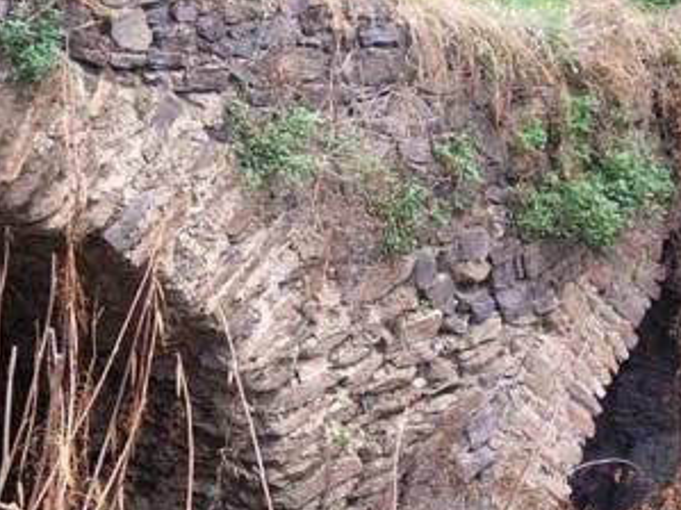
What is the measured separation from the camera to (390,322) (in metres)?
5.27

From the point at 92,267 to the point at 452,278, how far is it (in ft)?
4.57

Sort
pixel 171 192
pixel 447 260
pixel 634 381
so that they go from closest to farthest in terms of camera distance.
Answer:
1. pixel 171 192
2. pixel 447 260
3. pixel 634 381

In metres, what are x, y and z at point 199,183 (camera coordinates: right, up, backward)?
(-0.41, 0.21, -4.57)

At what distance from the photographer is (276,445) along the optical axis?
16.2 ft

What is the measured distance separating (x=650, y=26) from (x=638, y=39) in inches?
5.7

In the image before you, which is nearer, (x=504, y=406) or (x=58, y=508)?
(x=58, y=508)

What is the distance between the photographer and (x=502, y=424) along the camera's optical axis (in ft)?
18.9

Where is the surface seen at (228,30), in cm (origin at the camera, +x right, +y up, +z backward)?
(-33, 65, -465)

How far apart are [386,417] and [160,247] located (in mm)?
1471

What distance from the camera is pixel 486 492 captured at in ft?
18.5

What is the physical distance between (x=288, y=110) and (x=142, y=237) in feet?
2.19

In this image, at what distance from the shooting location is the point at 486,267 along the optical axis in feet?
18.2

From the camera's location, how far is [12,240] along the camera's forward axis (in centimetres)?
447

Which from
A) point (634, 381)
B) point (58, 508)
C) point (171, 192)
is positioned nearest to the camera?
point (58, 508)

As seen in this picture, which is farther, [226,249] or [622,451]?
[622,451]

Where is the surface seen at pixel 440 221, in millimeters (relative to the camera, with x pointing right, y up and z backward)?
(334, 110, -5333)

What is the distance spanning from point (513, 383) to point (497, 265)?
45cm

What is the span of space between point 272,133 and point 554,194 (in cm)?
137

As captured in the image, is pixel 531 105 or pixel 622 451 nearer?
pixel 531 105

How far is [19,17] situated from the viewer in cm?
410

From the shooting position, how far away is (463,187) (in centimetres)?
542

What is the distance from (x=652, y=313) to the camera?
8.46 metres
